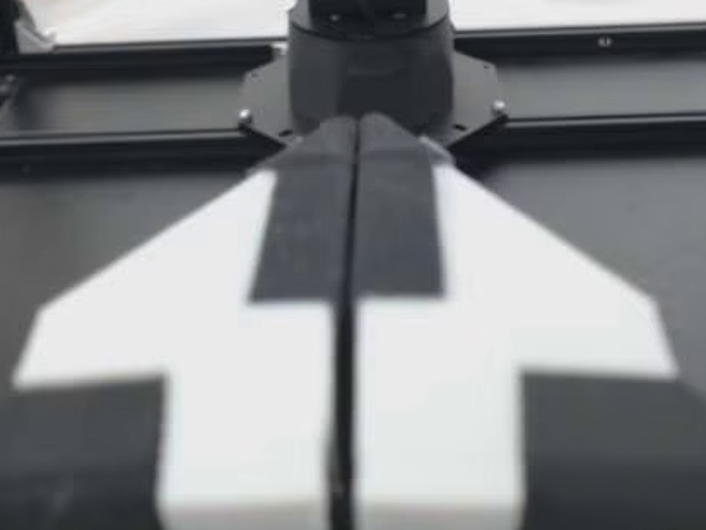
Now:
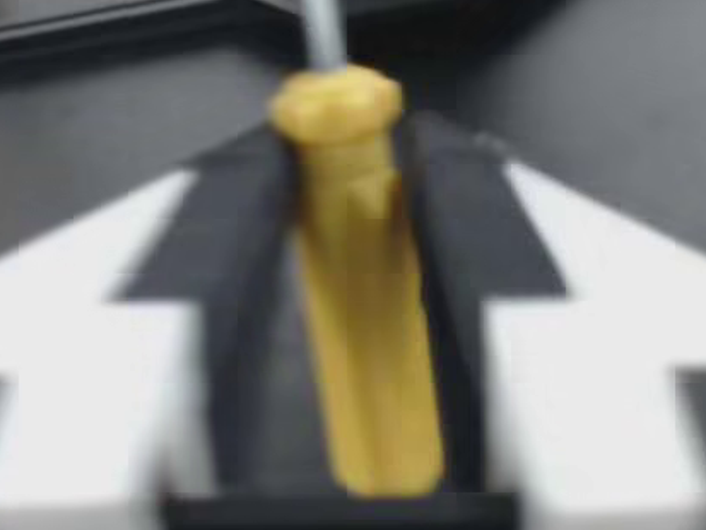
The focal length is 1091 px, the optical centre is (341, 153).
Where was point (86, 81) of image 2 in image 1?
[138, 180]
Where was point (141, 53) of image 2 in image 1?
[180, 167]
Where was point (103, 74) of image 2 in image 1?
[151, 177]
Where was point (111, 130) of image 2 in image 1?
[158, 214]
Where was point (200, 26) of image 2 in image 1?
[225, 155]
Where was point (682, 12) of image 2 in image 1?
[564, 189]
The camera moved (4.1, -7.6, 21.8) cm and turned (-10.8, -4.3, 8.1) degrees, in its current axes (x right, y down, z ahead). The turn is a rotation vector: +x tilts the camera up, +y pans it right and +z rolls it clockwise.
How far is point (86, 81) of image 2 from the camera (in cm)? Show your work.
Same point in image 1: (138, 180)
Lens distortion: small
Corrected for the turn = (138, 180) rotated by (10.8, 4.3, -8.1) degrees = (211, -3)
Disparity in x = 211 - 86 = 125 px
Pixels from centre = 211 - 341 = -130 px
Depth = (focal length * move right - pixels from centre * move ahead) / disparity = (1091 * 4.1 - (-130) * 21.8) / 125 = (4473.1 - (-2834)) / 125 = 7307.1 / 125 = 58.5 cm
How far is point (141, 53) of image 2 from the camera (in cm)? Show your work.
Same point in image 1: (180, 167)
Lens distortion: small
Corrected for the turn = (180, 167) rotated by (10.8, 4.3, -8.1) degrees = (250, -22)
Disparity in x = 250 - 141 = 109 px
Pixels from centre = 250 - 341 = -91 px
Depth = (focal length * move right - pixels from centre * move ahead) / disparity = (1091 * 4.1 - (-91) * 21.8) / 109 = (4473.1 - (-1983.8)) / 109 = 6456.9 / 109 = 59.2 cm
